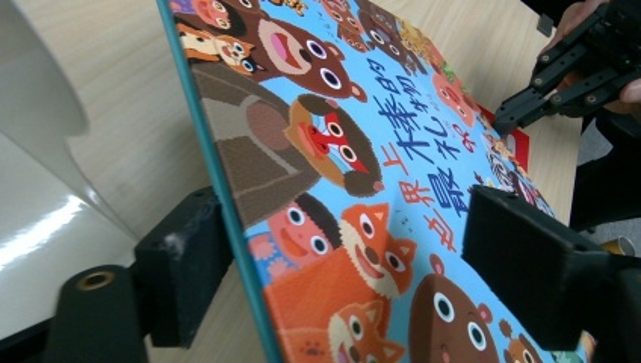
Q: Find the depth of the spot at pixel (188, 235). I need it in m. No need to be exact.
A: 0.06 m
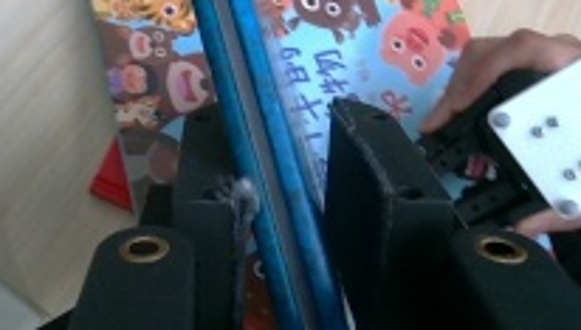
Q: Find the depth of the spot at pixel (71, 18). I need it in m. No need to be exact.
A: 0.36 m
